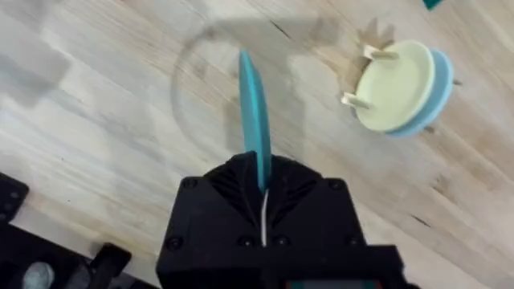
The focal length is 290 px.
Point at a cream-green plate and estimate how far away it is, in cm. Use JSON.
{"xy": [397, 80], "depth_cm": 35.1}
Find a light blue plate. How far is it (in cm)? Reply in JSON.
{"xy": [427, 115], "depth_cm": 32.4}
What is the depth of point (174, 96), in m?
0.40
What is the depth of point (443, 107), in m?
0.45
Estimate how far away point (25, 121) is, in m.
0.39
